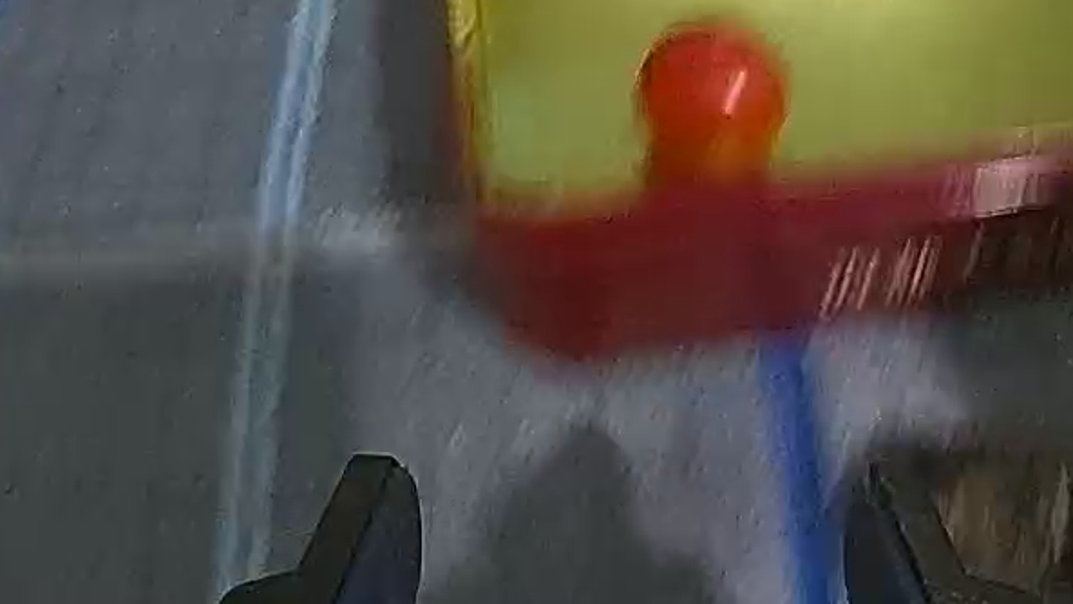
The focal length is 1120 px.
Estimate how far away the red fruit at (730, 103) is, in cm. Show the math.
Actual size ≈ 3.1 cm
Opposite edges: (635, 110), (787, 99)
Size in pixels = sqrt((787 - 635)^2 + (110 - 99)^2) = 152 px
Depth = focal length * actual size / size in pixels = 1120 * 3.1 / 152 = 22.8 cm
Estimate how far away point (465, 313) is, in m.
0.217
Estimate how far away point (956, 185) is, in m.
0.177
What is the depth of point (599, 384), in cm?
20.7
